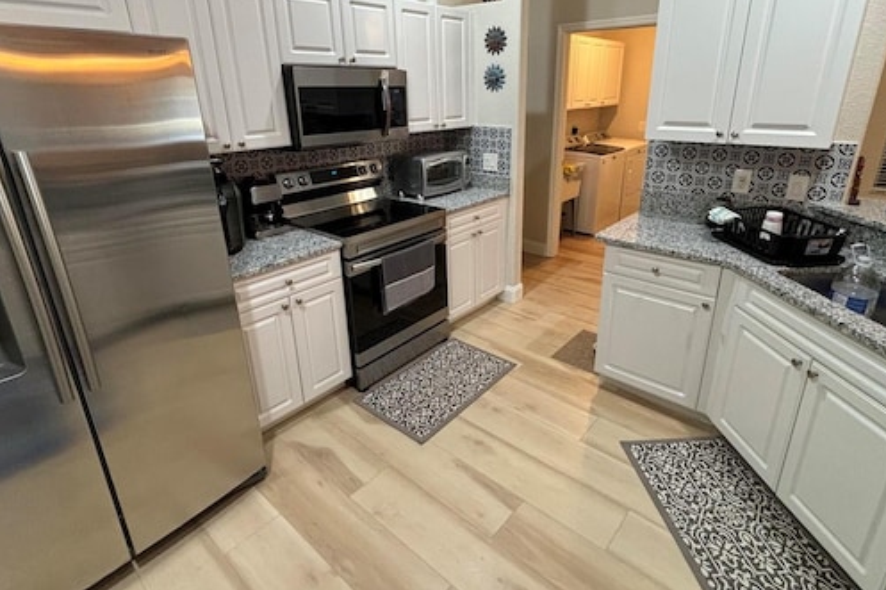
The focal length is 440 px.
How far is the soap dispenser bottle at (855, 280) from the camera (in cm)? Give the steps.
Edges: (866, 244), (837, 303)
Actual size ≈ 26.4 cm
Size in pixels = √((866 - 837)² + (303 - 244)²) = 66 px
Distance from the camera = focal length × actual size / size in pixels = 440 × 26.4 / 66 = 176.0 cm
